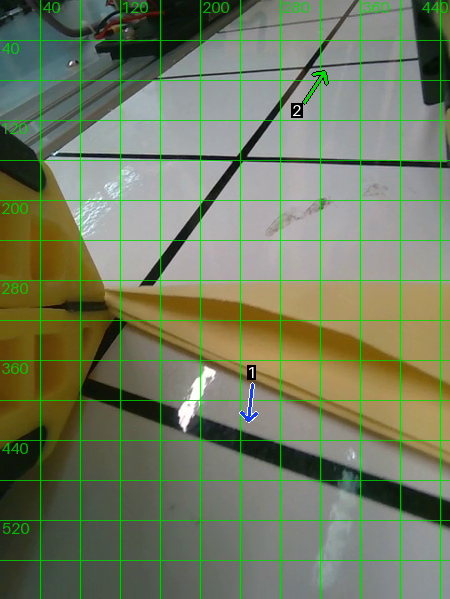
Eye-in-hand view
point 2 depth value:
18.7 cm
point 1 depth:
6.9 cm
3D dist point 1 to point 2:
18.8 cm
